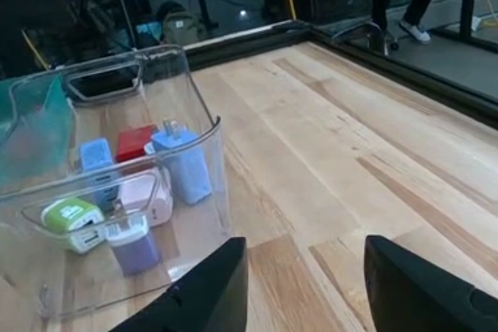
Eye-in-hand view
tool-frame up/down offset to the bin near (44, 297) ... 0.12 m down
